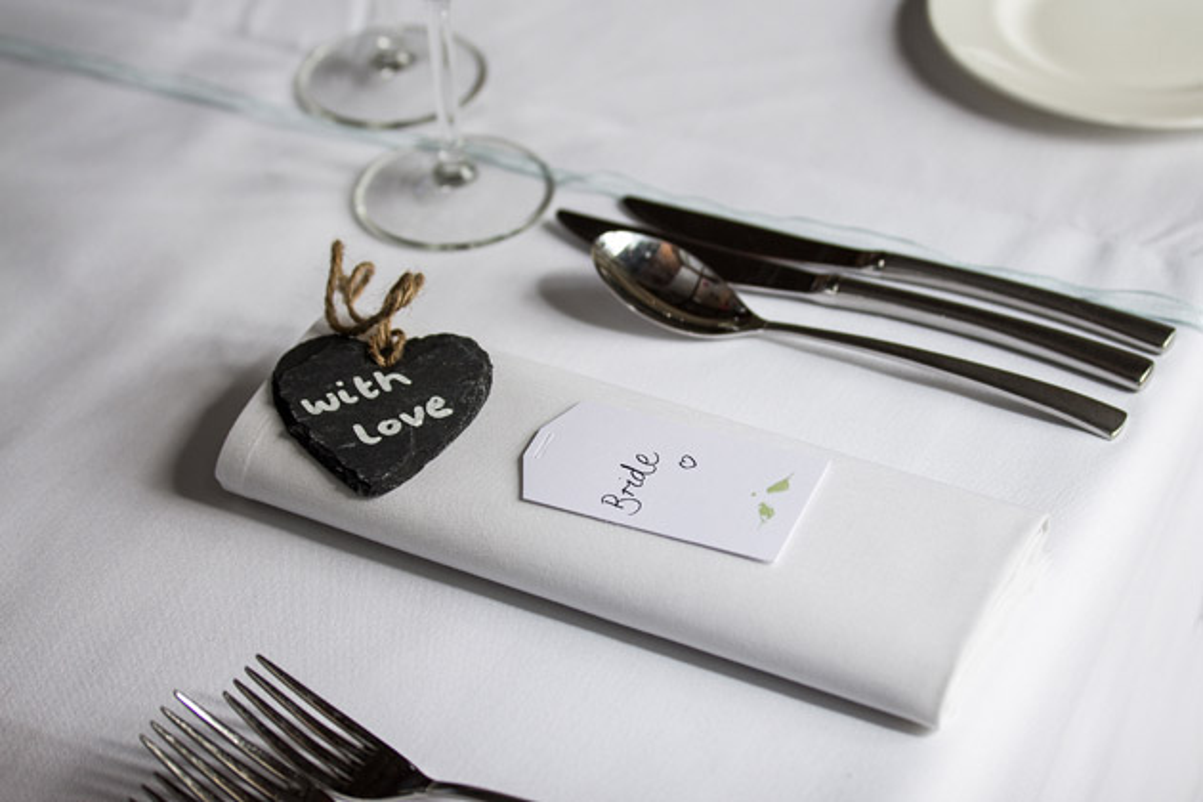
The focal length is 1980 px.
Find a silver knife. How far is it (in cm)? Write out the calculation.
Pixel: (900, 306)
Opposite edges: (556, 214), (1152, 369)
Apparent size = √((1152 − 556)² + (369 − 214)²) = 616 px
Real size ≈ 19.1 cm
Distance = focal length × real size ÷ apparent size = 1980 × 19.1 ÷ 616 = 61.4 cm
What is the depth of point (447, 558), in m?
0.548
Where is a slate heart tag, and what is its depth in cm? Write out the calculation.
Pixel: (379, 405)
Opposite edges: (281, 415), (487, 392)
Apparent size = √((487 − 281)² + (415 − 392)²) = 207 px
Real size ≈ 5.9 cm
Distance = focal length × real size ÷ apparent size = 1980 × 5.9 ÷ 207 = 56.4 cm
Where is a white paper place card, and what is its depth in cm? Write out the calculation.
Pixel: (671, 478)
Opposite edges: (526, 451), (804, 505)
Apparent size = √((804 − 526)² + (505 − 451)²) = 283 px
Real size ≈ 7.8 cm
Distance = focal length × real size ÷ apparent size = 1980 × 7.8 ÷ 283 = 54.6 cm
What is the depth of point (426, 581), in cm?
55.7
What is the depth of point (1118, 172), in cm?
67.1
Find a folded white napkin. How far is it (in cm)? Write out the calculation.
Pixel: (774, 617)
Opposite edges: (224, 451), (997, 612)
Apparent size = √((997 − 224)² + (612 − 451)²) = 790 px
Real size ≈ 21.0 cm
Distance = focal length × real size ÷ apparent size = 1980 × 21.0 ÷ 790 = 52.6 cm
